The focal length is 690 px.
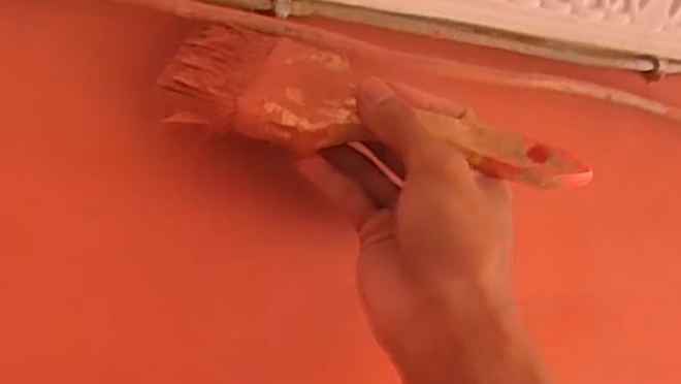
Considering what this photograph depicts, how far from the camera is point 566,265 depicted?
432mm

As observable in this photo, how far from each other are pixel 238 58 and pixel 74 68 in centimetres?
7.7

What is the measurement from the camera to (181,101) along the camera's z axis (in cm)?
31.6

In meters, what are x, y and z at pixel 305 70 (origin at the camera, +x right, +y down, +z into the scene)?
(-0.017, -0.059, 0.337)

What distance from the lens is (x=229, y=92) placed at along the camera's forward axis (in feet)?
1.04

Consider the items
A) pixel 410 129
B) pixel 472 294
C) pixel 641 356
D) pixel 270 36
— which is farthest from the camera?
pixel 641 356

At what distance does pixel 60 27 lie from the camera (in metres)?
0.32

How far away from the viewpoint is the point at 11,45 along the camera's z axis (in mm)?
317

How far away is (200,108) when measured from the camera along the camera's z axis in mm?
315

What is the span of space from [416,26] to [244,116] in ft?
0.43

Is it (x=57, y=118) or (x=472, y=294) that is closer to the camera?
(x=472, y=294)

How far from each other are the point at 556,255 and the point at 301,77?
0.21m

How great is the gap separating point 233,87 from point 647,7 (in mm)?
283

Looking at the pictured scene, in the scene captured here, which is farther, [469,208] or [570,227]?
[570,227]

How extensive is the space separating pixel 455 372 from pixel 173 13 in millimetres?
212

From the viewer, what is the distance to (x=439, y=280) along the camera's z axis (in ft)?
0.91

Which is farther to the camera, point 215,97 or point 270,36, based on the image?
point 270,36

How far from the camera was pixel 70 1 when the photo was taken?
319mm

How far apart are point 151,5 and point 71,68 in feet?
0.16

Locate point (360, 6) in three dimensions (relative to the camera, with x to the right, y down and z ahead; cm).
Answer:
(1.1, -10.2, 38.0)

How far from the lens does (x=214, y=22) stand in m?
0.34

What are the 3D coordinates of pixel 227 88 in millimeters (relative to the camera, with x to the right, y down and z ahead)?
(-52, -48, 317)

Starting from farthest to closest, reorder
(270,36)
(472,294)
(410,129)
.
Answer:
(270,36), (410,129), (472,294)
